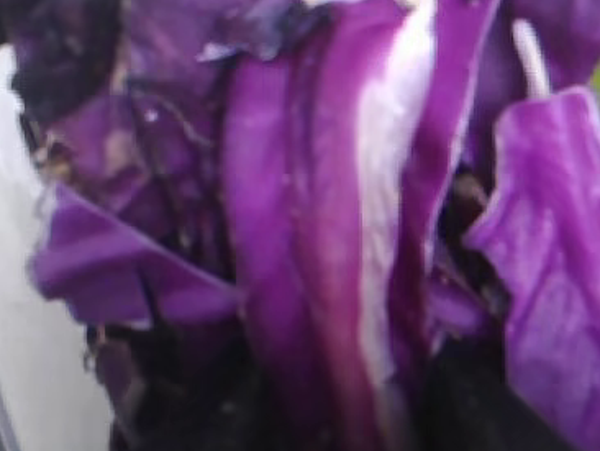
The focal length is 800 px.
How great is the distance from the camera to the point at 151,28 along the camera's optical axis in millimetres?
103

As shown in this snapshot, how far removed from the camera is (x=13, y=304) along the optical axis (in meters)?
0.14

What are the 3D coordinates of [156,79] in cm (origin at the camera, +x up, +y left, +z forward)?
(1.9, 1.8, 10.3)

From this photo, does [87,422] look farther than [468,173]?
Yes

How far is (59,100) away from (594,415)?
0.285 ft

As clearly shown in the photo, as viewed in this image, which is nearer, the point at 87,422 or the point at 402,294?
the point at 402,294

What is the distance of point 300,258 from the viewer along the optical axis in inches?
3.87

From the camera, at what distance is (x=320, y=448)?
10.8 cm

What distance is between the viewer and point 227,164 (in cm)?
10.1

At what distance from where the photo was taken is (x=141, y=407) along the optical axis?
0.364 feet

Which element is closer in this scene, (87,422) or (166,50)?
(166,50)

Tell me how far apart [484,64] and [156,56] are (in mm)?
43

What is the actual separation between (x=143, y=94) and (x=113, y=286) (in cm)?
2.5

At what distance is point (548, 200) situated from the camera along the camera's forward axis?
11.1 centimetres

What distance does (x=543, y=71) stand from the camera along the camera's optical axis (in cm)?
10.9

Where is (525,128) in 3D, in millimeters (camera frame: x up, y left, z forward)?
(13, -31, 109)

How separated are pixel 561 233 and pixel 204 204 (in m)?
0.05

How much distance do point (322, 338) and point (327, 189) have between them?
0.02m

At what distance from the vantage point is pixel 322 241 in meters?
0.10

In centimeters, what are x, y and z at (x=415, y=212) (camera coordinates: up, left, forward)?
(0.2, -1.4, 9.7)
